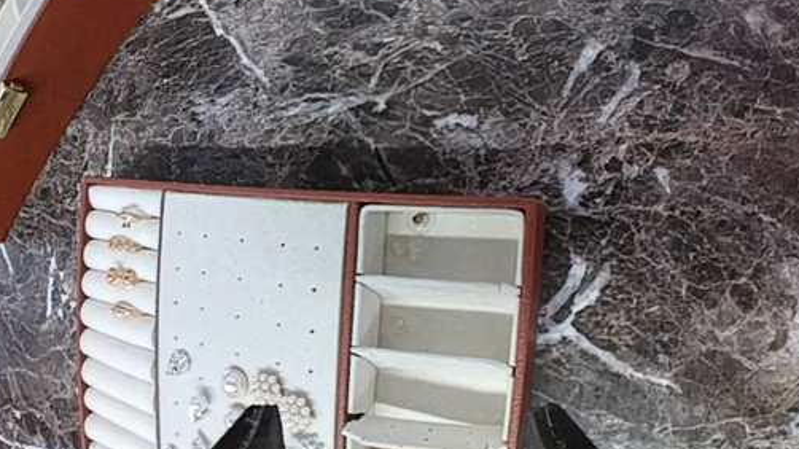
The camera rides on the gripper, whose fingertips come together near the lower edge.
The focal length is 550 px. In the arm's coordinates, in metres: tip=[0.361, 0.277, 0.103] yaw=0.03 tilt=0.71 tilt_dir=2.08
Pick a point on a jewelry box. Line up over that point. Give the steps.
Jewelry box: pixel (374, 314)
Going straight down, the gripper lands at: (487, 360)
Offset right in the picture ≈ -0.043 m
Offset up in the picture ≈ 0.012 m
Picture right, in the arm's axes = (cos(yaw), sin(yaw)) = (cos(0.03), sin(0.03)) = (1.000, 0.030)
Picture up, in the arm's axes = (-sin(yaw), cos(yaw)) = (-0.030, 1.000)
Move = offset right × picture right + offset up × picture up = -0.043 × (1.000, 0.030) + 0.012 × (-0.030, 1.000) = (-0.043, 0.011) m
Goal = tip + move = (0.361, 0.277) + (-0.043, 0.011) = (0.318, 0.288) m
Distance to move = √((-0.043)² + 0.011²) = 0.044 m
Lined up to begin with (within 0.02 m)? 0.044 ≥ 0.02, so no
